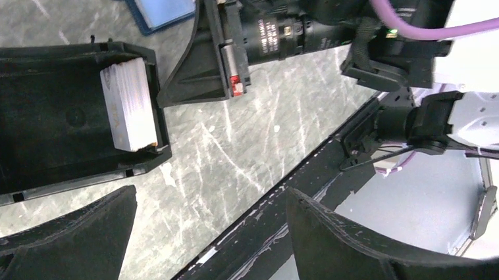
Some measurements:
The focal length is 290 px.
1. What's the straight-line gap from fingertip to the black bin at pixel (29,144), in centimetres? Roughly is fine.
around 24 cm
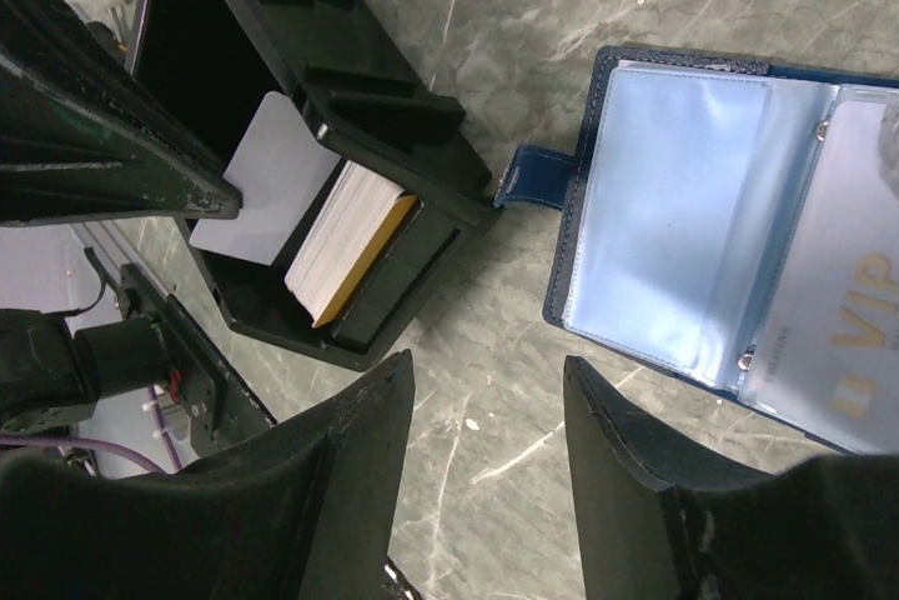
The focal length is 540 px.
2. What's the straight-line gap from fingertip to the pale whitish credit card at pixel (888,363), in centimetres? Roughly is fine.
around 11 cm
